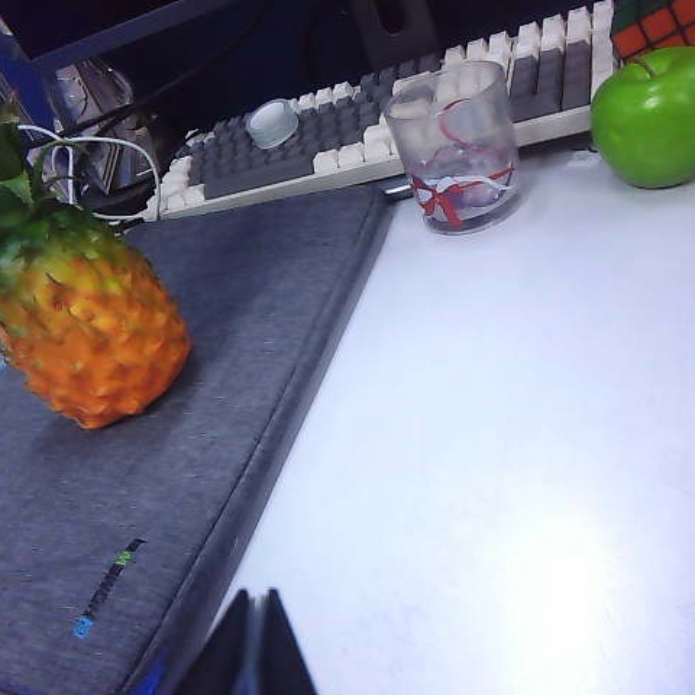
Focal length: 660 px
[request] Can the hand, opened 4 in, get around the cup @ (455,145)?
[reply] Yep.
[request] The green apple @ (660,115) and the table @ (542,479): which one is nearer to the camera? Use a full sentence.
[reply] In the depth comparison of the green apple @ (660,115) and the table @ (542,479), the closer one is the table.
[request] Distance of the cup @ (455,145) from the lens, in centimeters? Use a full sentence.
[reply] The camera is separated from the cup @ (455,145) by 42 cm.
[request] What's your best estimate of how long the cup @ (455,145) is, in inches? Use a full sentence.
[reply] A ruler laid along the cup @ (455,145) would read about 4 in.
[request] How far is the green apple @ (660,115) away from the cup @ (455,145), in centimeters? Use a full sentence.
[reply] The estimated distance from the cup @ (455,145) to the green apple @ (660,115) is 12 cm.
